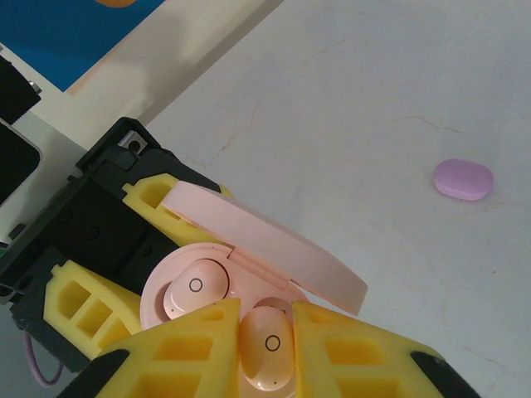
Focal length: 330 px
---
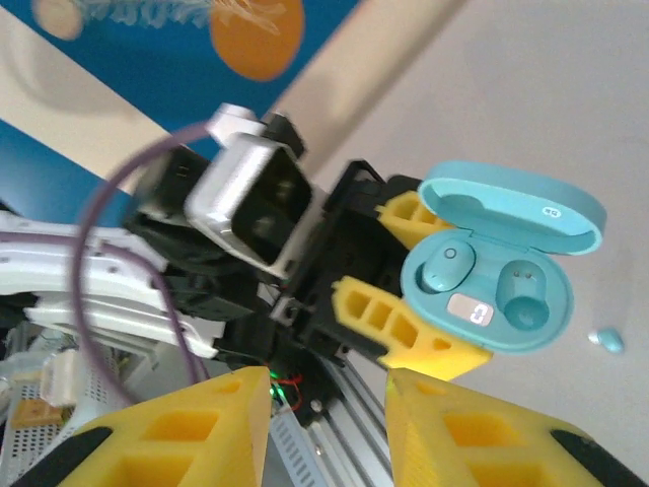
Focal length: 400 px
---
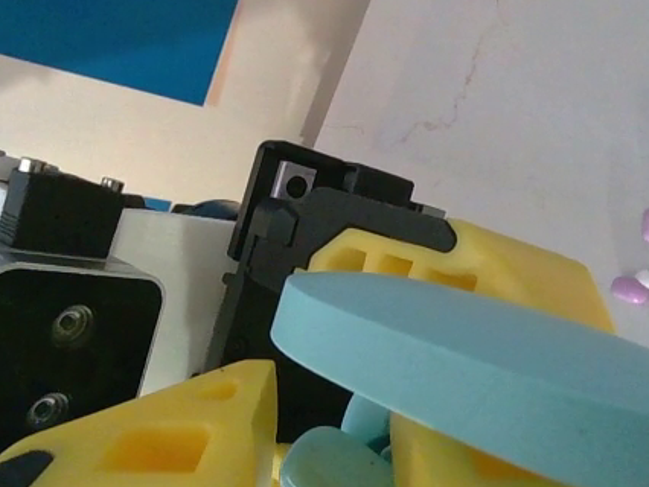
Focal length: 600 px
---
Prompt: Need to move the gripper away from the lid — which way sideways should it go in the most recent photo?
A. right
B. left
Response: B.

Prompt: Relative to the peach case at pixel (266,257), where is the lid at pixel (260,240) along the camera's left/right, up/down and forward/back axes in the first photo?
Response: Left by 0.1 centimeters, up by 0.4 centimeters, forward by 0.1 centimeters

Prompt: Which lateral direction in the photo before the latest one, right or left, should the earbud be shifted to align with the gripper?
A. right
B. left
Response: B.

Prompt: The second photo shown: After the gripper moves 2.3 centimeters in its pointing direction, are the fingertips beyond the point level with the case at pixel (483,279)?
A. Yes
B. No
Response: B.

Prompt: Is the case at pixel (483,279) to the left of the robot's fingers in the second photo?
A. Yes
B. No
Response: B.

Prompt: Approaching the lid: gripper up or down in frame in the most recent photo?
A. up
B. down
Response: A.

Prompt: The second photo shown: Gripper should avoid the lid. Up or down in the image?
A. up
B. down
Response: B.

